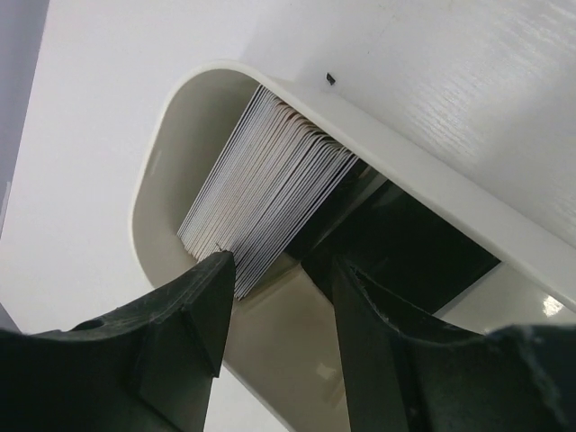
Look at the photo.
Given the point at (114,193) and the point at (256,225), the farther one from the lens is the point at (114,193).
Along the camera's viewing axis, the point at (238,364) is 14.0 cm out.
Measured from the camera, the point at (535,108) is 13.8 cm away.
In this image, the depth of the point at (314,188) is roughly 12.9 cm.
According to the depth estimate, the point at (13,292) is 40.5 cm from the camera.
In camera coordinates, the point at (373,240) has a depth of 17.3 cm.
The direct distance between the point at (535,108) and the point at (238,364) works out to 15.6 cm.
